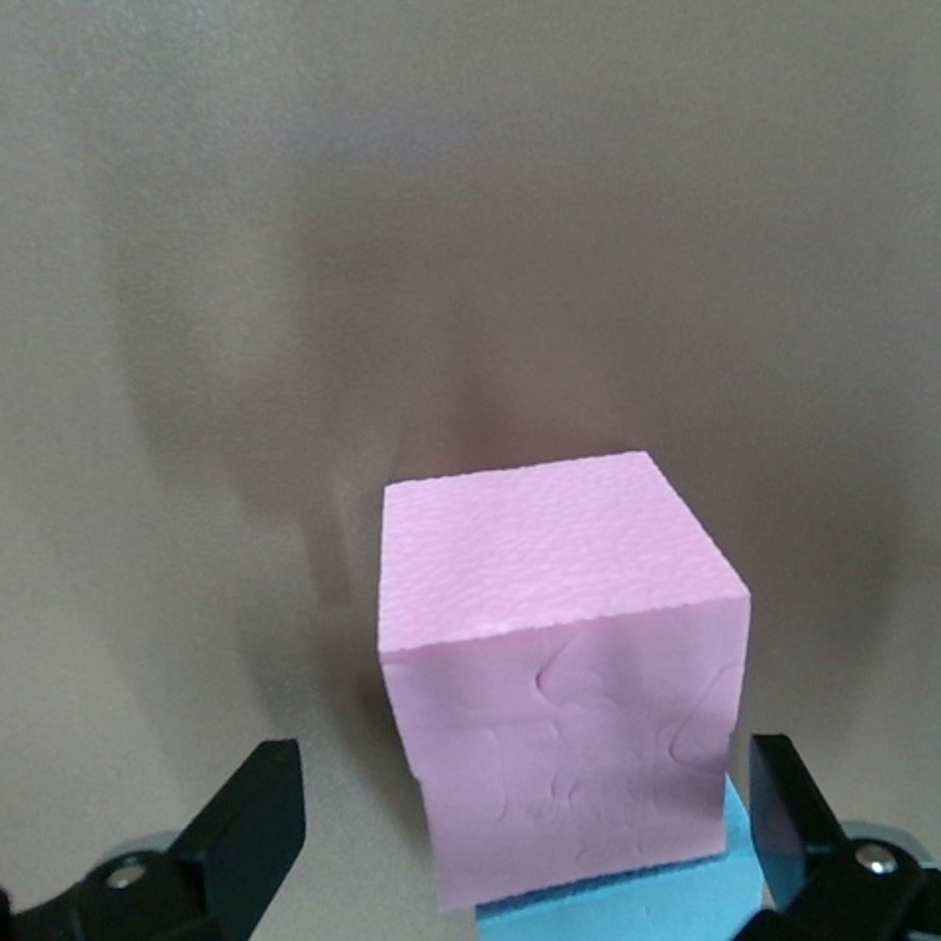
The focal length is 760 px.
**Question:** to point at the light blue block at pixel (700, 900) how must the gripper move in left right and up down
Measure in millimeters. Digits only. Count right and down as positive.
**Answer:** (+36, +25)

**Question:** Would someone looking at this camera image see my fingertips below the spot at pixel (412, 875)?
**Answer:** no

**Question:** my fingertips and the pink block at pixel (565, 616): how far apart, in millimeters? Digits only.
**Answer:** 60

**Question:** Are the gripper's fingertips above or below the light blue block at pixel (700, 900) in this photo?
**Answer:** above

